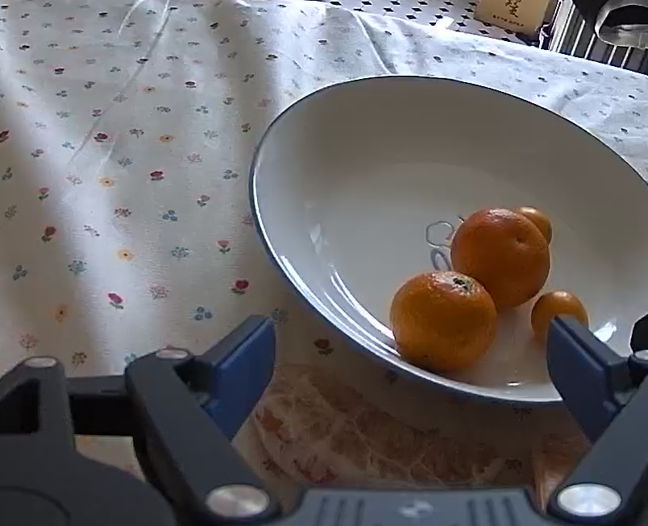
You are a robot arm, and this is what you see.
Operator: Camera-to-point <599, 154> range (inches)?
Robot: 11.8 inches.
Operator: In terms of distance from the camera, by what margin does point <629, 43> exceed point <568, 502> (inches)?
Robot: 38.7 inches.
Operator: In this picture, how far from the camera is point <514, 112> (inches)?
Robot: 12.5 inches.
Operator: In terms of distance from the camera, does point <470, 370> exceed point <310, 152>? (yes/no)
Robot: No.
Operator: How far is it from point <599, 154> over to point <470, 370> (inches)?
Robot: 6.2 inches.
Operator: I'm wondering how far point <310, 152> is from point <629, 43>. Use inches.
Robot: 41.6 inches.
